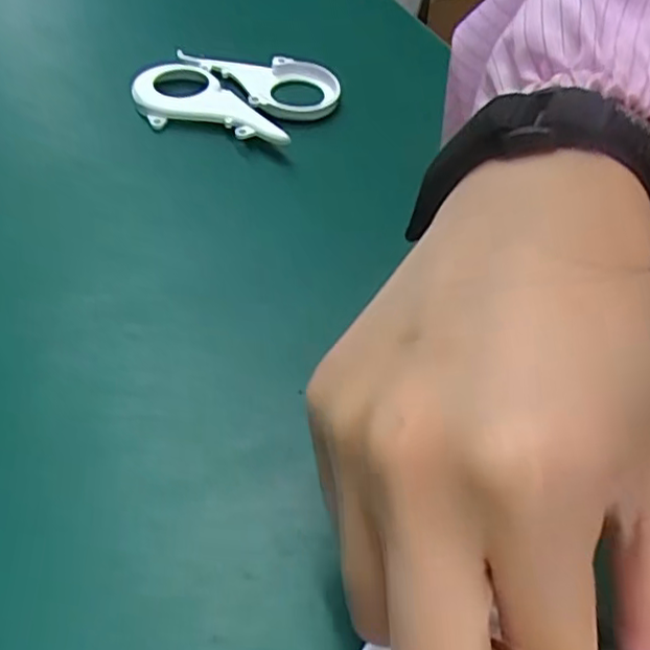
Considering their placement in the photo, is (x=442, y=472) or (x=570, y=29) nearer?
(x=442, y=472)

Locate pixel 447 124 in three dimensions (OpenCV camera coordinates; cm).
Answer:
(4.8, -7.8, 26.7)

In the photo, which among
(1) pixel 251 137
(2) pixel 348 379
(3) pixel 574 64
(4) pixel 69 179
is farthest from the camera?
(4) pixel 69 179

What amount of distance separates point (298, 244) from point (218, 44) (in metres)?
0.261

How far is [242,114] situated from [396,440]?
0.247 m

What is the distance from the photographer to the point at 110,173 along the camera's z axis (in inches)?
20.57

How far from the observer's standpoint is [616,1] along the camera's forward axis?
202 millimetres

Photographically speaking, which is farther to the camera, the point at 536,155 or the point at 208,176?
the point at 208,176

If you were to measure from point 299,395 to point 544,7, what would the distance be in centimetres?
44.0

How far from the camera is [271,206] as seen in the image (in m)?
0.466

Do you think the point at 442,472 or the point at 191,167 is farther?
the point at 191,167

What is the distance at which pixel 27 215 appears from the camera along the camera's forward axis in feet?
1.773

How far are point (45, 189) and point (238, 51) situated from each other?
0.774 feet

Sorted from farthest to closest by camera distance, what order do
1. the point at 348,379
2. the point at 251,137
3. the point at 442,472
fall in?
the point at 251,137
the point at 348,379
the point at 442,472

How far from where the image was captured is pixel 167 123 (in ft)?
1.112

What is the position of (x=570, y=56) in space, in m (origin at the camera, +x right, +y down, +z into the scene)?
(0.070, -0.076, 0.194)

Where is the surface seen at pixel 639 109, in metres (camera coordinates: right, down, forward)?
(0.083, -0.057, 0.181)

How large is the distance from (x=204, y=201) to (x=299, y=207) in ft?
0.267

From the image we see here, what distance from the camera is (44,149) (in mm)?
504

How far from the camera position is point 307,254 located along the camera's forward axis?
1.616 feet

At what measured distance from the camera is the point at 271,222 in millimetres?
479

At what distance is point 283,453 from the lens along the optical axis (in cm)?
64.0

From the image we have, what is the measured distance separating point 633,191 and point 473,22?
11.1cm
